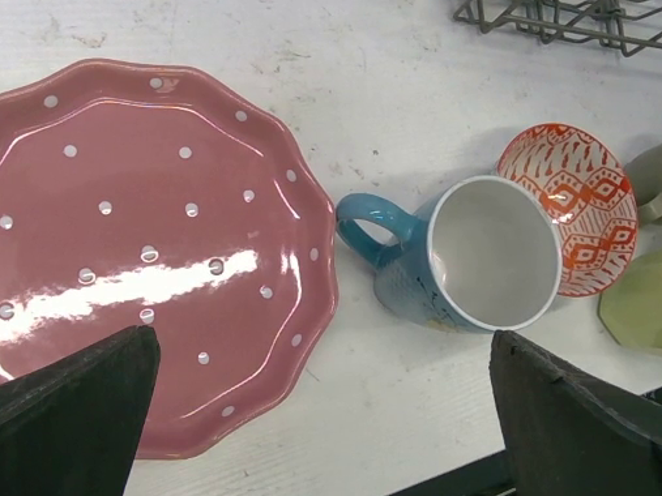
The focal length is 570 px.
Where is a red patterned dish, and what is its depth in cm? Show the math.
Pixel: (562, 163)
Edge pixels: (537, 125), (616, 279)
Size in the image = sqrt((616 - 537)^2 + (279 - 125)^2) = 173 px
Physical size ≈ 11.7 cm
Distance from the camera = focal length * physical size / size in the image = 570 * 11.7 / 173 = 38.5 cm
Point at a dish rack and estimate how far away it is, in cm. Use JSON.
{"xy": [661, 5], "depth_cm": 51.3}
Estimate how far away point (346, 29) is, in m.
0.399
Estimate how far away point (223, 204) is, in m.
0.298
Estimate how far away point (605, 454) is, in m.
0.083
